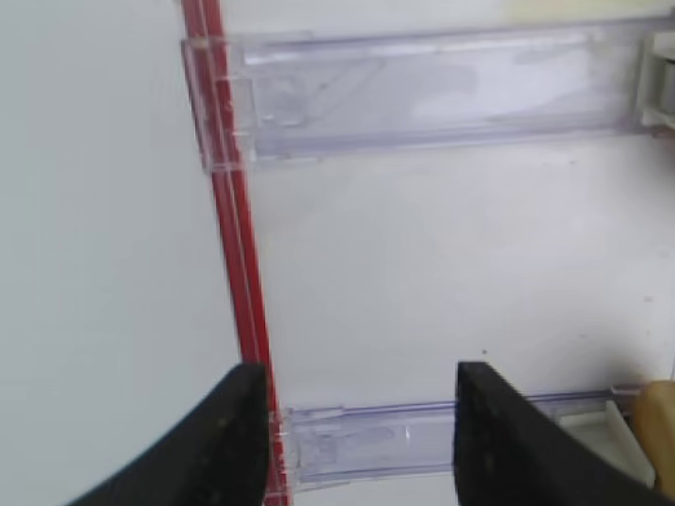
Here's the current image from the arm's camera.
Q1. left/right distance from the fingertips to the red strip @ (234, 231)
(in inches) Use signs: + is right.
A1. -1.6

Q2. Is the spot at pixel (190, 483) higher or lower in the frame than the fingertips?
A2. lower

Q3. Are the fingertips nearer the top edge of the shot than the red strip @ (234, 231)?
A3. no

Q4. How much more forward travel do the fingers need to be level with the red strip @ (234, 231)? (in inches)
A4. 3.9

